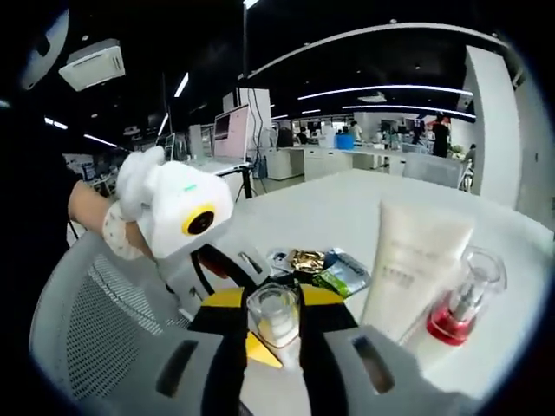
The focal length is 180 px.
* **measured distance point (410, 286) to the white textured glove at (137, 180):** 18.2 centimetres
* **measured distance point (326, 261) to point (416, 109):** 589.5 centimetres
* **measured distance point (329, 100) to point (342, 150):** 327.9 centimetres
